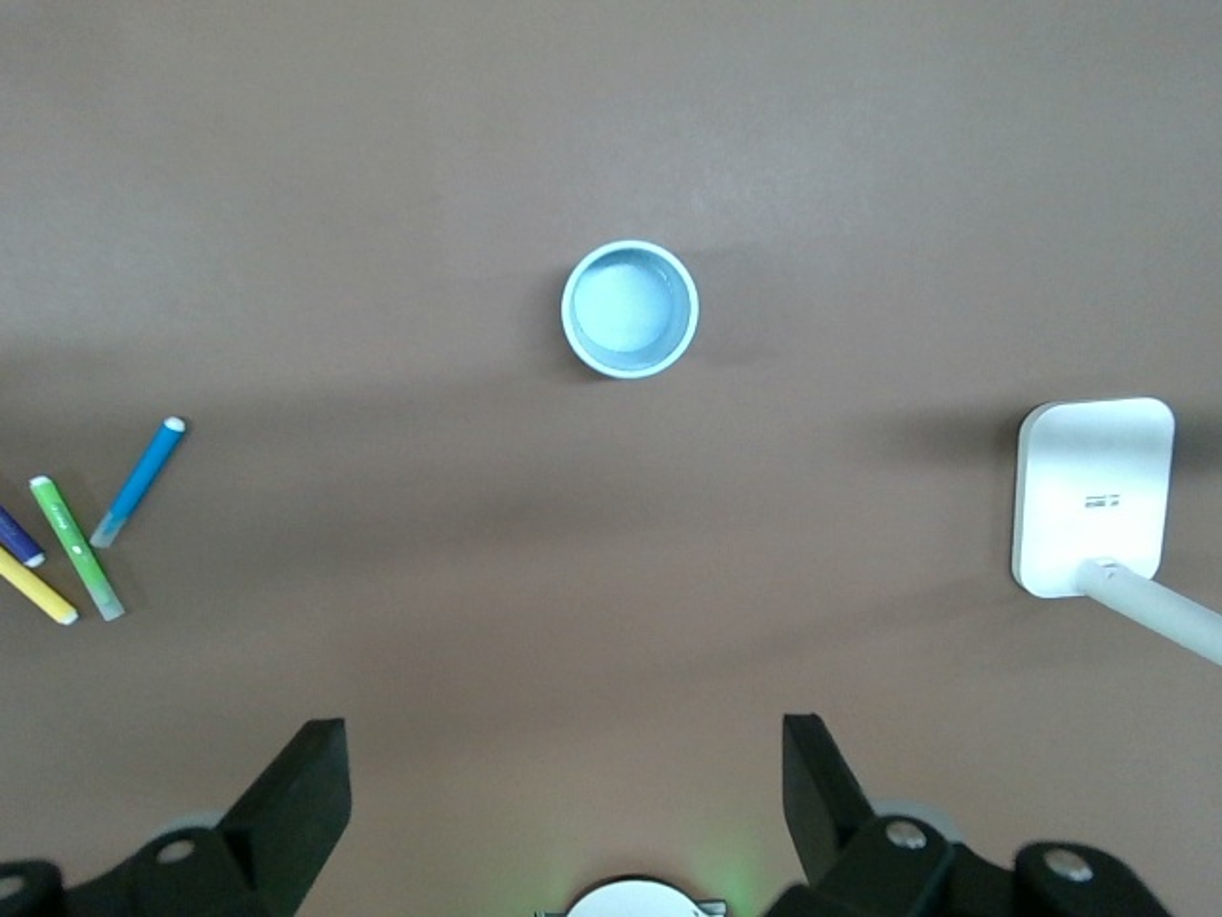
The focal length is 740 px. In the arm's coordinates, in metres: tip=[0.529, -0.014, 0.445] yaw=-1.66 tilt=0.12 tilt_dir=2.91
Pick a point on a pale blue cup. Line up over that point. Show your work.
Pale blue cup: at (631, 304)
Going straight down, the gripper lands at: (606, 408)
Offset right in the picture ≈ 0.021 m
Offset up in the picture ≈ 0.082 m
Picture right, in the arm's axes = (cos(yaw), sin(yaw)) = (cos(-1.66), sin(-1.66)) = (-0.089, -0.996)
Picture up, in the arm's axes = (-sin(yaw), cos(yaw)) = (0.996, -0.089)
Move = offset right × picture right + offset up × picture up = 0.021 × (-0.089, -0.996) + 0.082 × (0.996, -0.089) = (0.080, -0.028) m
New position = tip + move = (0.529, -0.014) + (0.080, -0.028) = (0.609, -0.042) m
Length of the move = √(0.080² + (-0.028)²) = 0.085 m
Lined up to begin with (within 0.02 m)? 0.085 ≥ 0.02, so no
